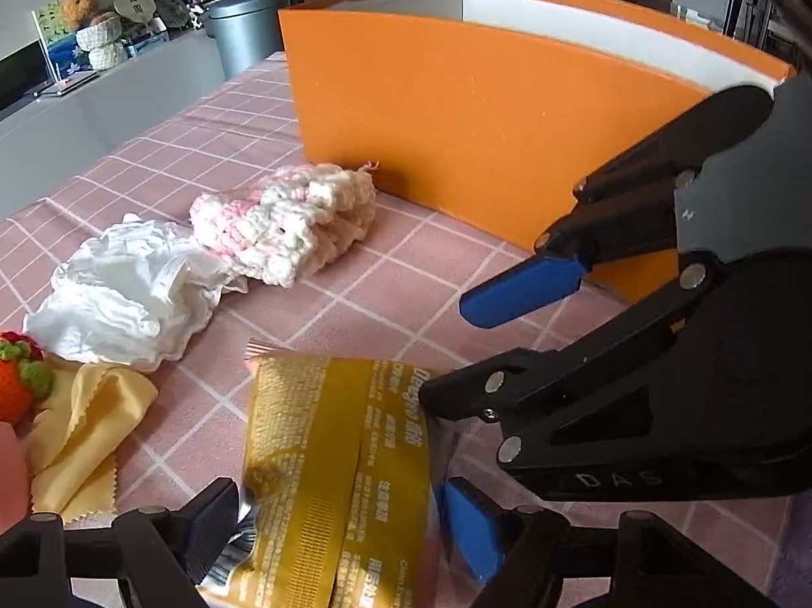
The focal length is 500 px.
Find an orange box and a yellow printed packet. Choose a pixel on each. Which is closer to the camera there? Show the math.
Orange box: pixel (484, 95), depth: about 20.2 cm
Yellow printed packet: pixel (336, 477), depth: about 13.3 cm
Compare the depths: 13.3 < 20.2
Answer: yellow printed packet
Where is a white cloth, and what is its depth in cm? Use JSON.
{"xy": [139, 287], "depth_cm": 23.3}
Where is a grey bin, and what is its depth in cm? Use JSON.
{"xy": [243, 22], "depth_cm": 119.3}
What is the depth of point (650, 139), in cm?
13.2
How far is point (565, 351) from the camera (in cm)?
11.3
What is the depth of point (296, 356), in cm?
16.3
